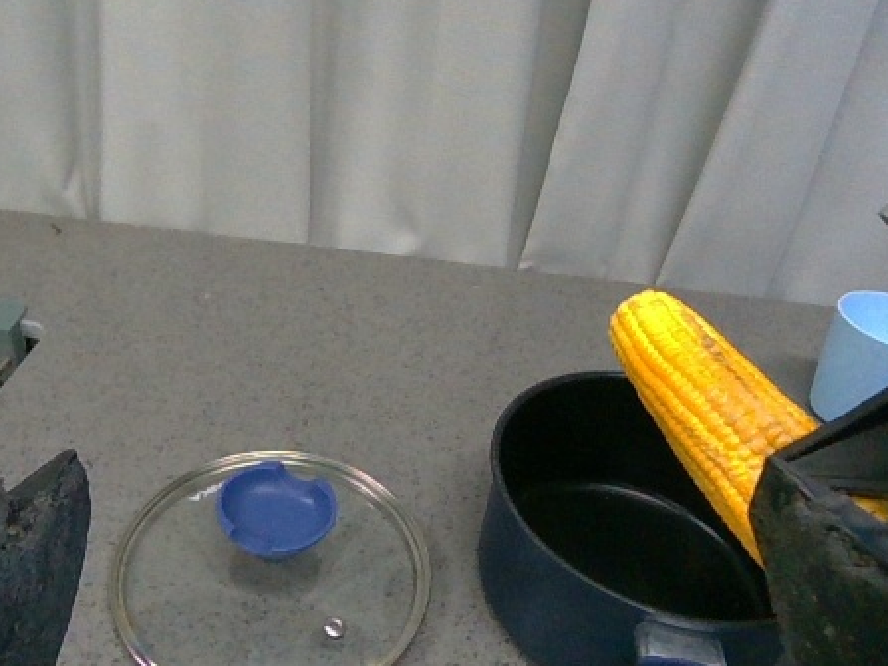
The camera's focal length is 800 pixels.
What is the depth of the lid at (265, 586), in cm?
41.2
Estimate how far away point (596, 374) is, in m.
0.441
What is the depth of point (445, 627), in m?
0.402
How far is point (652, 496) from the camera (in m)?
0.471
